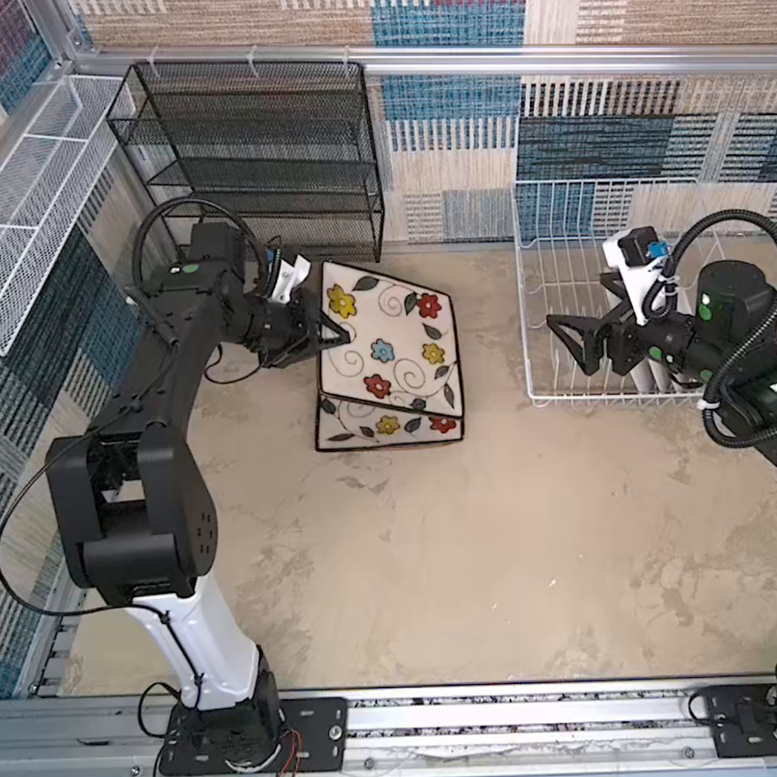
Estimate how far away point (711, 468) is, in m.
0.954
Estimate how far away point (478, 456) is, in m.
0.971
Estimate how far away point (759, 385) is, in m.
0.584
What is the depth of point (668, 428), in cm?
99.4
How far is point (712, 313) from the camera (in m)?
0.597
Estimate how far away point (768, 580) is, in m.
0.856
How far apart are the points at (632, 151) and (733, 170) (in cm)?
18.7
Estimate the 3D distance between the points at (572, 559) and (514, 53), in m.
0.710
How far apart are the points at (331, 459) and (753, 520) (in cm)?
58.8
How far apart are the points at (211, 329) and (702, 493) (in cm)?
68.1
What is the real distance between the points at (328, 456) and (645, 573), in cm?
46.0
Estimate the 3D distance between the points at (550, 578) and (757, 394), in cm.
41.5
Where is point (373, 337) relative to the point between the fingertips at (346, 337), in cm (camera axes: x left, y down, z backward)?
-3.4, 0.0, -0.4
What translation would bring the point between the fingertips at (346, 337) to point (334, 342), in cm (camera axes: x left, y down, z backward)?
0.8, 0.5, 3.9
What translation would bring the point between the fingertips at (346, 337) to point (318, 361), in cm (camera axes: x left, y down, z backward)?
2.5, 2.7, 5.1
